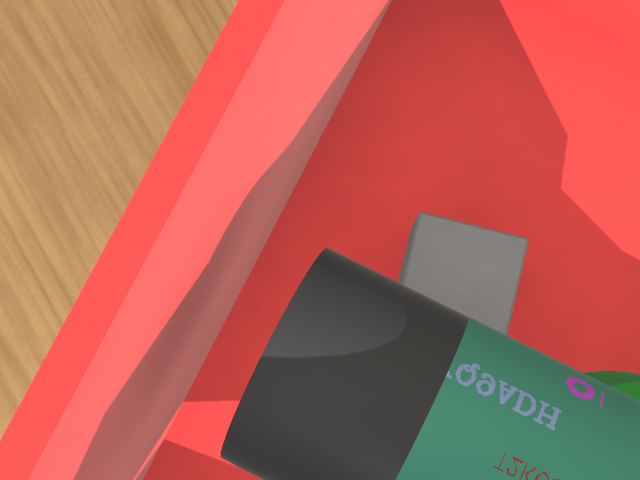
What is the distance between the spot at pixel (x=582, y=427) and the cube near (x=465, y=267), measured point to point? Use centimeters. 9.5
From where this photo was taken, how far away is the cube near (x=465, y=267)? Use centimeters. 34.2
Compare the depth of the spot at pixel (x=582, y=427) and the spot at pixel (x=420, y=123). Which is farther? spot at pixel (x=420, y=123)
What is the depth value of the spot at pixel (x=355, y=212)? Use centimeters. 38.0
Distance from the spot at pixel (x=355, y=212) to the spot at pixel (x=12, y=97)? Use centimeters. 12.7
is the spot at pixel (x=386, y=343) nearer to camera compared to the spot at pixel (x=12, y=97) yes
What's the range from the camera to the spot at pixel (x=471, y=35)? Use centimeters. 39.0
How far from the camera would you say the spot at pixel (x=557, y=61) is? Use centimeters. 38.9
